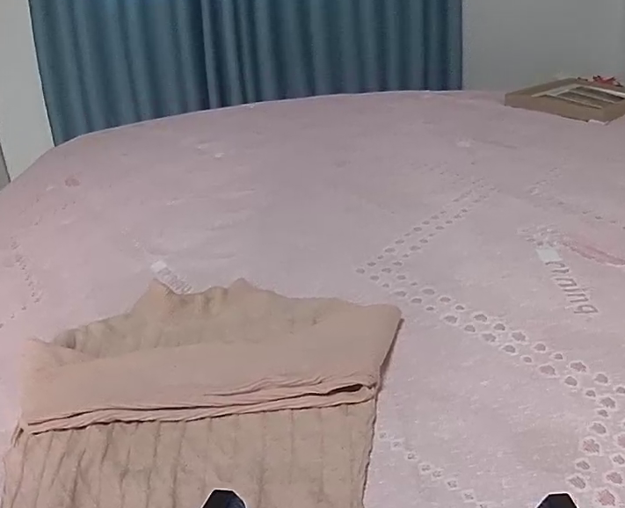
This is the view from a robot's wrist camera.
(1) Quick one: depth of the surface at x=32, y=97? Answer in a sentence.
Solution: The z-distance from the camera to the surface at x=32, y=97 is 2.39m.
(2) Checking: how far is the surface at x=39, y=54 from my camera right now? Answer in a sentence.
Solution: The range from the camera to the surface at x=39, y=54 is 2.22m.
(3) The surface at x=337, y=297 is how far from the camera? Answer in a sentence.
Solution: From the lens, the surface at x=337, y=297 is about 0.65m away.
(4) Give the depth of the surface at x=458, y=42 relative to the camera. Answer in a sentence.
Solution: The z-distance from the camera to the surface at x=458, y=42 is 2.19m.
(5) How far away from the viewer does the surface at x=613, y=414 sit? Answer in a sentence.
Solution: The distance between the lens and the surface at x=613, y=414 is 0.43m.
